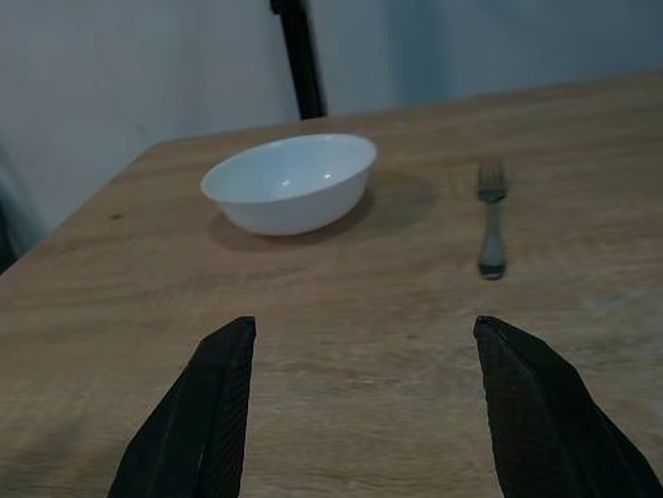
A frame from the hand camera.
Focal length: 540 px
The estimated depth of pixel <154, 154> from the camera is 76 cm.
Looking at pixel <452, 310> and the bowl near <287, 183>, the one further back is the bowl near <287, 183>.
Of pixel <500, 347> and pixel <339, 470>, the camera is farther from pixel <339, 470>.
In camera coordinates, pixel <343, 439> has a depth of 23 cm.
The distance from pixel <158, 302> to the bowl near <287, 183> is 18 cm.
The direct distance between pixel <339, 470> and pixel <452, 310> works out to 12 cm.
